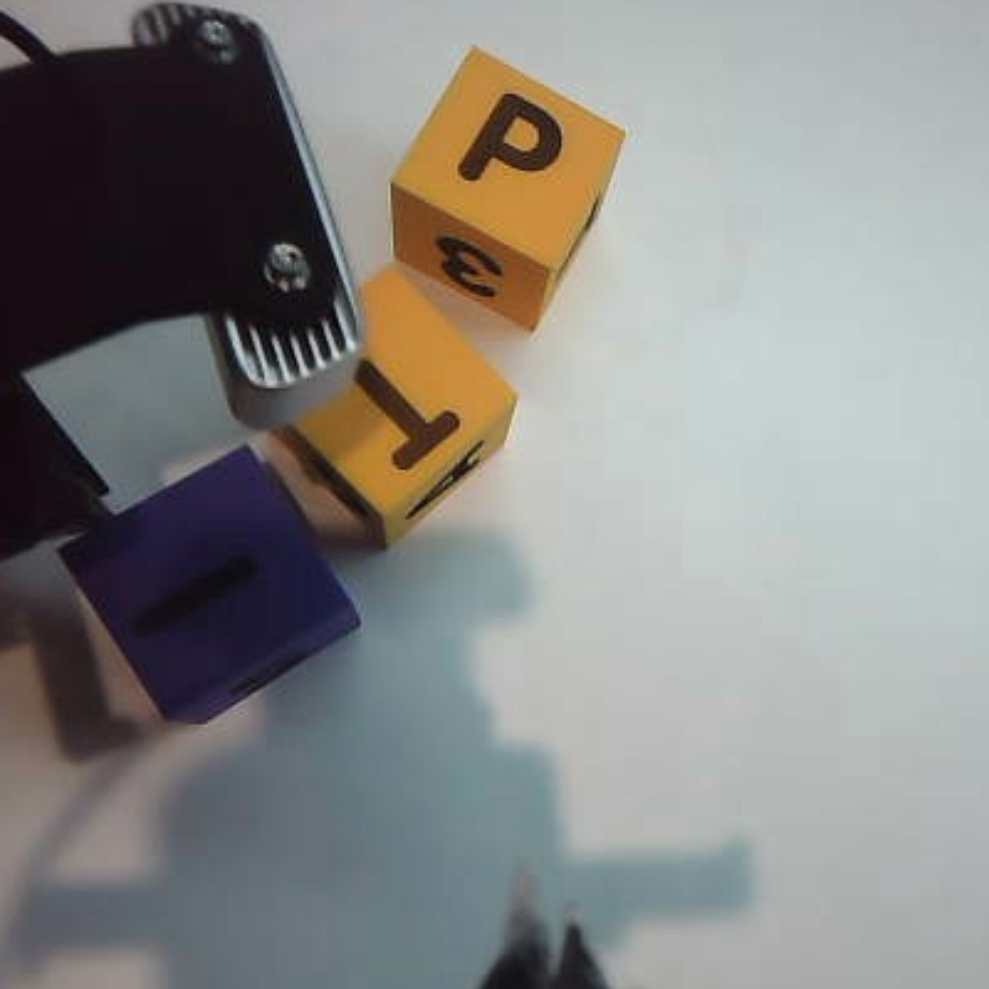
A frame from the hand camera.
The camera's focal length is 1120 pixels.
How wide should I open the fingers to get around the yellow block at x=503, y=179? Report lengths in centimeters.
5.3 centimeters
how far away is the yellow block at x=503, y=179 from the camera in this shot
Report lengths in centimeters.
32.0 centimeters
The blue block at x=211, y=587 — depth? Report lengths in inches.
11.0 inches
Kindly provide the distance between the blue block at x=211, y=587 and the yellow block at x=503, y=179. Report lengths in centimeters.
13.7 centimeters
